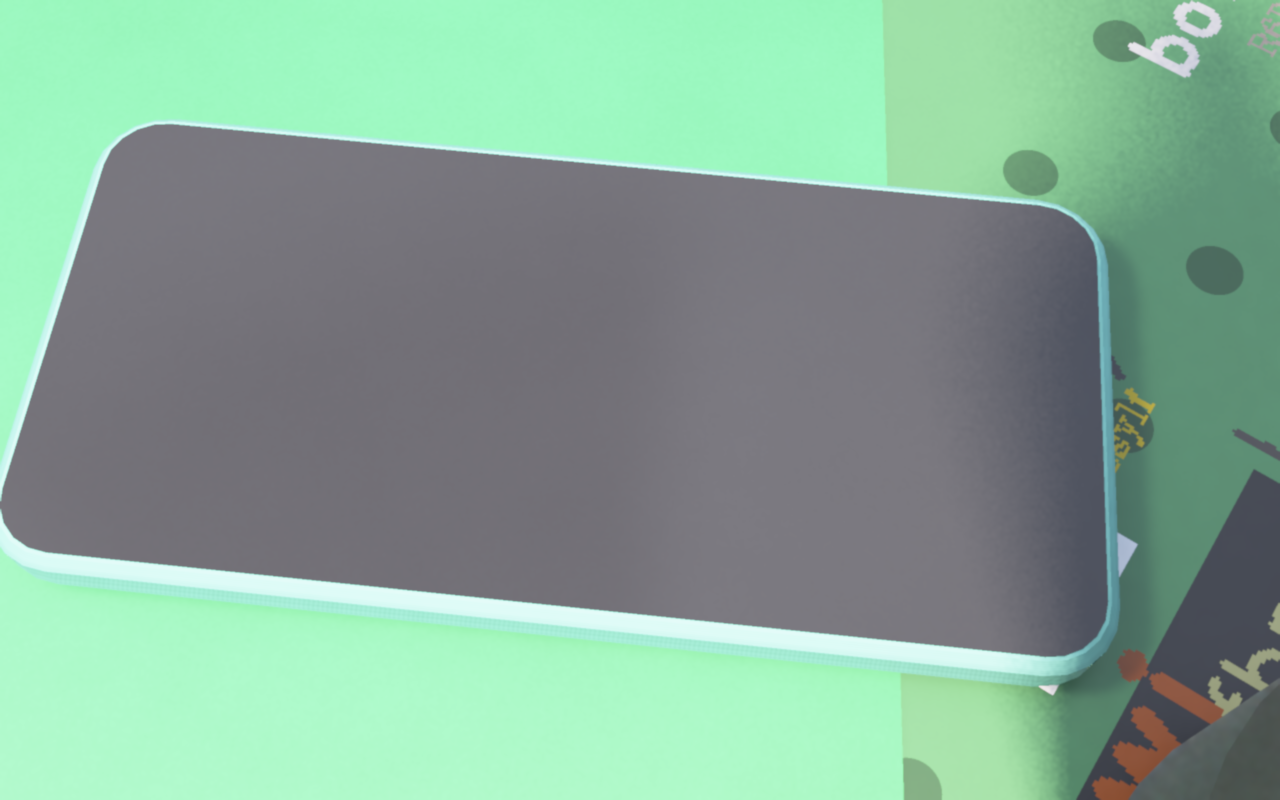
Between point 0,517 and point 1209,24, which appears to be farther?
point 1209,24

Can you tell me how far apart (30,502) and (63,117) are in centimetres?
6.8

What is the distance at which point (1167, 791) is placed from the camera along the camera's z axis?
0.551 ft

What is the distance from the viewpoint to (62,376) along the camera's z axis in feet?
0.67

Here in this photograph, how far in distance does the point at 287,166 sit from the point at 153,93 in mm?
32

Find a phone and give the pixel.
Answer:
(578, 402)

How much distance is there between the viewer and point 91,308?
20.8 cm

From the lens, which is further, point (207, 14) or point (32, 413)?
point (207, 14)

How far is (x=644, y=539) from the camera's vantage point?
194 mm

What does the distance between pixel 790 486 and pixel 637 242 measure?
0.04 meters

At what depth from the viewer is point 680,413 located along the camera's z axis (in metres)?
0.20

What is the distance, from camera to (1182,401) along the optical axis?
0.21 m

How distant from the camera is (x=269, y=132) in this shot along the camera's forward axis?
0.22 meters

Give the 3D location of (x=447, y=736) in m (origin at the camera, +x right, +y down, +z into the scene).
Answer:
(-0.025, 0.043, 0.191)

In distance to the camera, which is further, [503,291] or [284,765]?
[503,291]

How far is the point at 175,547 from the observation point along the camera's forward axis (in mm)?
193

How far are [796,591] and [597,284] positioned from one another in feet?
0.17

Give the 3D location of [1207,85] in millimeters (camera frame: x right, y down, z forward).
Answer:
(90, -50, 237)
